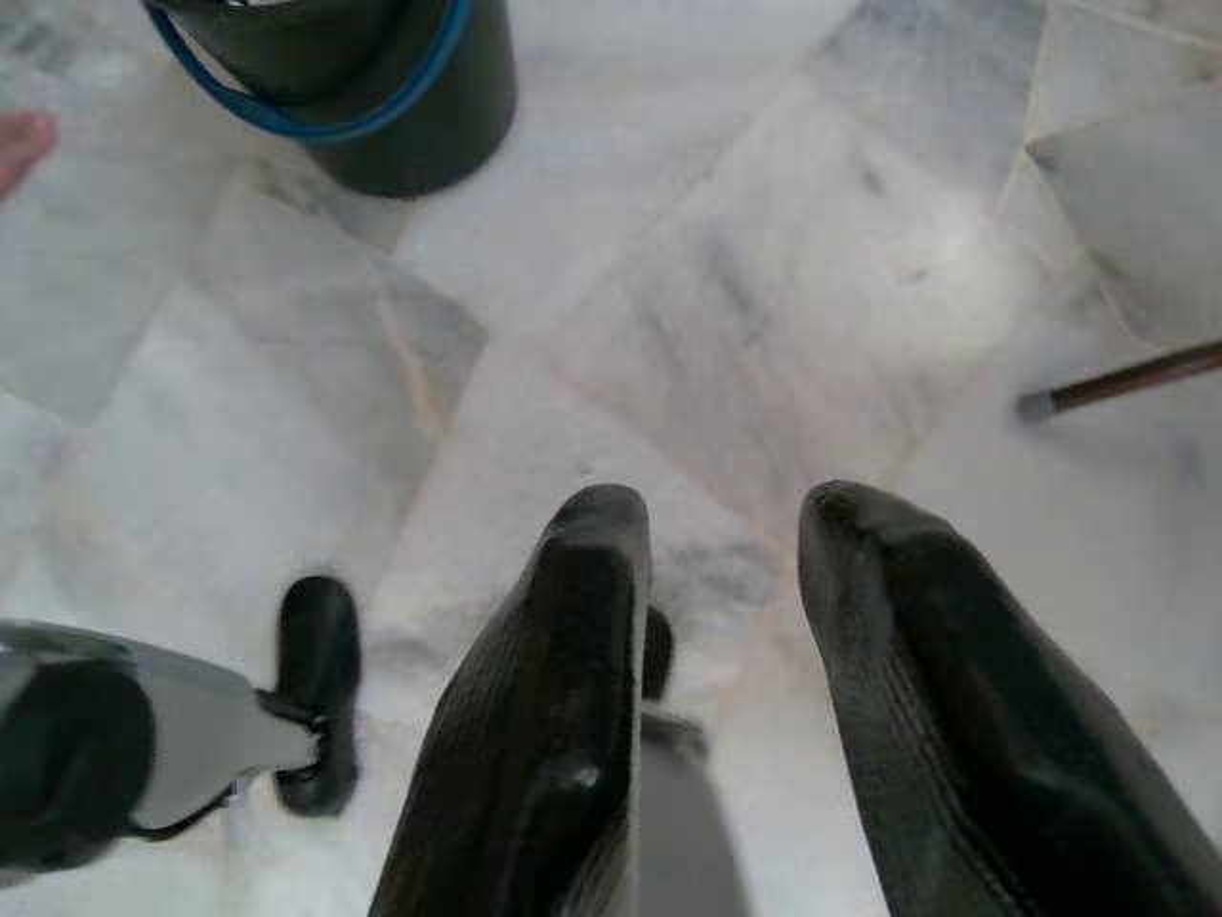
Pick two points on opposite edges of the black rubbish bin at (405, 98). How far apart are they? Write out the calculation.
Actual size ≈ 25.8 cm
Endpoints: (214, 98), (516, 98)
Size in pixels = 516 - 214 = 302 px
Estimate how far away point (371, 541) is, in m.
0.698
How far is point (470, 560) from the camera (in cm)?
69.1
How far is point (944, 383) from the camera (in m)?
0.698
